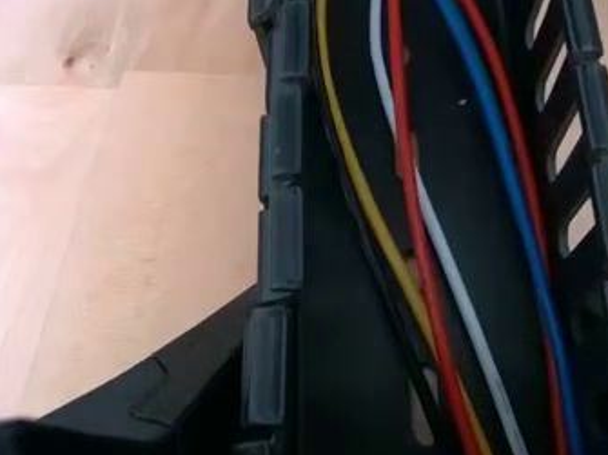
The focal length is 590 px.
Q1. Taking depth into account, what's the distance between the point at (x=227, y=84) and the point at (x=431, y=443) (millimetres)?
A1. 91 mm

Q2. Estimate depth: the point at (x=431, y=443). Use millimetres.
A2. 93 mm

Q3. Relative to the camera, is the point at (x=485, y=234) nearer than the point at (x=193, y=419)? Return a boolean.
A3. false

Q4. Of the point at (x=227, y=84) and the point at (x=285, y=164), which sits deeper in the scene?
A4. the point at (x=227, y=84)

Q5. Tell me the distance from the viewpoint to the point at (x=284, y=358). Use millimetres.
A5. 73 mm

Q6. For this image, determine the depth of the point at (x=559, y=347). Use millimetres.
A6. 90 mm

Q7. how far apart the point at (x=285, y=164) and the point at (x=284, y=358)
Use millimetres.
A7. 25 mm

